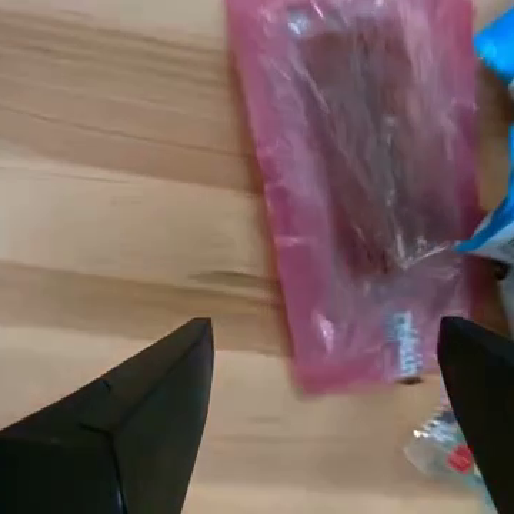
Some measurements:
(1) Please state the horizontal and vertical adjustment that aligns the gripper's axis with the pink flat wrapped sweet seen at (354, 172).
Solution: 0.006 metres right; 0.035 metres up
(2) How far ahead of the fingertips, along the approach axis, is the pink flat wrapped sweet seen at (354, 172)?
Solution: 0.018 metres
